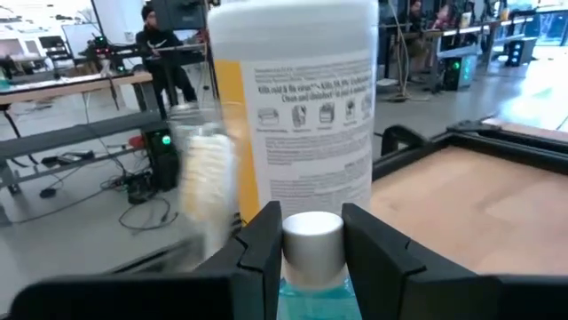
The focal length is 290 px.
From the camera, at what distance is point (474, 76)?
180.97 inches

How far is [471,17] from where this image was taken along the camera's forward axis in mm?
4050

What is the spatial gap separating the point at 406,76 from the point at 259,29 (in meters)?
4.532

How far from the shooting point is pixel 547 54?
4.171 meters

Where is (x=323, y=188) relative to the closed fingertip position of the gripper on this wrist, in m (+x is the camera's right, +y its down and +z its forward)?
(0.013, -0.003, 0.068)

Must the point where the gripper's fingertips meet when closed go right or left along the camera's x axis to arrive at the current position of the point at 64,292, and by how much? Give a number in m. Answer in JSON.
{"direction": "left", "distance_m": 0.038}

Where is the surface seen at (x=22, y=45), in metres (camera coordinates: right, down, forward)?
(-3.191, -1.413, 3.450)

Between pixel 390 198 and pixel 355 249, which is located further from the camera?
pixel 390 198

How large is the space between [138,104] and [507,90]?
440.4 cm

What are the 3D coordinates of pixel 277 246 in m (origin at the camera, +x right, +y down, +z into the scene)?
(-0.002, 0.022, 0.076)

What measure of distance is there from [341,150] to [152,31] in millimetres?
3006

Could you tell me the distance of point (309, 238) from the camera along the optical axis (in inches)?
3.54

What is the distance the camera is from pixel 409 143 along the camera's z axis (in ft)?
1.484

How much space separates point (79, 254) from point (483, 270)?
198.7cm

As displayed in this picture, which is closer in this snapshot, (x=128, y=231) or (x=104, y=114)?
(x=128, y=231)

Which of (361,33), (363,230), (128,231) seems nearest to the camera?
(363,230)

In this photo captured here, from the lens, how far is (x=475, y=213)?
0.310 m

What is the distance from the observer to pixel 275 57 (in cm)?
14.6

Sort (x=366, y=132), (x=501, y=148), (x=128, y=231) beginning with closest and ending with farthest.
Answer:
(x=366, y=132) → (x=501, y=148) → (x=128, y=231)

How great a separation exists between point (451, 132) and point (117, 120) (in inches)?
90.22

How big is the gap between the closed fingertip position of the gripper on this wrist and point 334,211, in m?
0.080

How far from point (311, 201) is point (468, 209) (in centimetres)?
23.3

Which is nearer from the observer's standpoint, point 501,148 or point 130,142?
point 501,148

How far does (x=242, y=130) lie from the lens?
0.568 feet

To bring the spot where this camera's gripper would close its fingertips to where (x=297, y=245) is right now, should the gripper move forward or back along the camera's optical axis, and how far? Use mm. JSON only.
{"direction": "back", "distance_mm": 18}

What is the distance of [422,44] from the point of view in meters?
4.144

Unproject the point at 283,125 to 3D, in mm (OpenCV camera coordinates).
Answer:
(-2, -21, 161)
